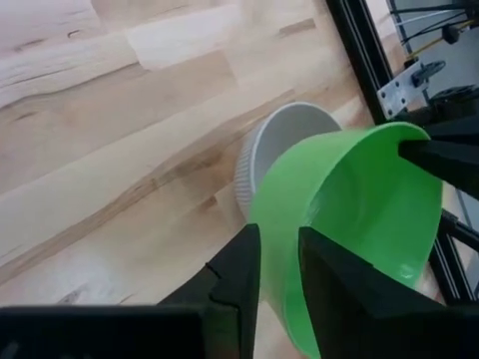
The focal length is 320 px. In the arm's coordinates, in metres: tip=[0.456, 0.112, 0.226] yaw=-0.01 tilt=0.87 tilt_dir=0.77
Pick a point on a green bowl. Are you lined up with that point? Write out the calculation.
Green bowl: at (341, 187)
Going straight down, the gripper lands at: (102, 248)
Error right in the picture ≈ 0.087 m
Error up in the picture ≈ 0.034 m
Picture right, in the arm's axes = (cos(yaw), sin(yaw)) = (cos(-0.01), sin(-0.01)) = (1.000, -0.010)
Picture up, in the arm's axes = (-sin(yaw), cos(yaw)) = (0.010, 1.000)
Move = error right * picture right + error up * picture up = 0.087 * (1.000, -0.010) + 0.034 * (0.010, 1.000) = (0.087, 0.033) m
Goal = tip + move = (0.456, 0.112) + (0.087, 0.033) = (0.543, 0.145) m
Distance to move = sqrt(0.087^2 + 0.033^2) = 0.093 m
Lined up (within 0.02 m)? 0.093 >= 0.02, so no
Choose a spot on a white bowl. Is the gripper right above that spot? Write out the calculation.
White bowl: at (299, 121)
Going straight down, the gripper lands at: (102, 248)
Error right in the picture ≈ 0.158 m
Error up in the picture ≈ 0.128 m
Picture right, in the arm's axes = (cos(yaw), sin(yaw)) = (cos(-0.01), sin(-0.01)) = (1.000, -0.010)
Picture up, in the arm's axes = (-sin(yaw), cos(yaw)) = (0.010, 1.000)
Move = error right * picture right + error up * picture up = 0.158 * (1.000, -0.010) + 0.128 * (0.010, 1.000) = (0.159, 0.126) m
Goal = tip + move = (0.456, 0.112) + (0.159, 0.126) = (0.615, 0.238) m
Distance to move = sqrt(0.159^2 + 0.126^2) = 0.203 m
Lined up (within 0.02 m)? 0.203 >= 0.02, so no
